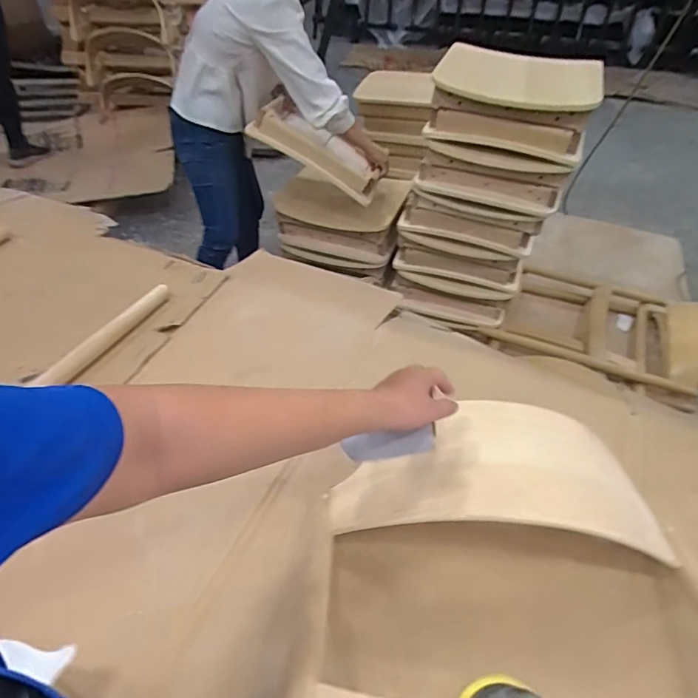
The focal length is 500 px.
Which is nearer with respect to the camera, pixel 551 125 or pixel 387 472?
pixel 387 472

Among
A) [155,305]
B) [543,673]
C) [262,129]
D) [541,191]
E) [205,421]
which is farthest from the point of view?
[262,129]

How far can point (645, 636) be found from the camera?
24.50 inches

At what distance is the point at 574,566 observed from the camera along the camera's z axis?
68.5 cm

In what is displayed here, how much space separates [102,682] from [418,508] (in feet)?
1.358

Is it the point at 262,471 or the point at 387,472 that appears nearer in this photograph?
the point at 387,472

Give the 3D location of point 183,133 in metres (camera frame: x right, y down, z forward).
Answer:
(-0.565, -0.738, 1.701)

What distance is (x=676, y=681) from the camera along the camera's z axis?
58.1 centimetres

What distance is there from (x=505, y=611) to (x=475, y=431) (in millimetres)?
226

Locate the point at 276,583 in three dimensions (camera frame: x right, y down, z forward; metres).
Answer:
(-0.095, 0.307, 0.652)

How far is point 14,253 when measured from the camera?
1210mm

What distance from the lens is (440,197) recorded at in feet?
4.966

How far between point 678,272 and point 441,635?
6.886 feet

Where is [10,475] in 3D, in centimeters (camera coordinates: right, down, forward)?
(-16.4, 6.1, 24.1)

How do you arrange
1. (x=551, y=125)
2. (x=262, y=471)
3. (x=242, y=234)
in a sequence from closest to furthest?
(x=262, y=471)
(x=551, y=125)
(x=242, y=234)

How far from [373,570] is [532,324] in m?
1.311

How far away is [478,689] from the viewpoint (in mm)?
572

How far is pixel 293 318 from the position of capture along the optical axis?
1082 mm

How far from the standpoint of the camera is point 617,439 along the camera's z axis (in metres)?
0.847

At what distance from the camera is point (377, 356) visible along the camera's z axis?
997mm

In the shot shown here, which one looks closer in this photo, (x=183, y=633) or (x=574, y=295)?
(x=183, y=633)

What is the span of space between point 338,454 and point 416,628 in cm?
25.5

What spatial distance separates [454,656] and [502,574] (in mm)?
121
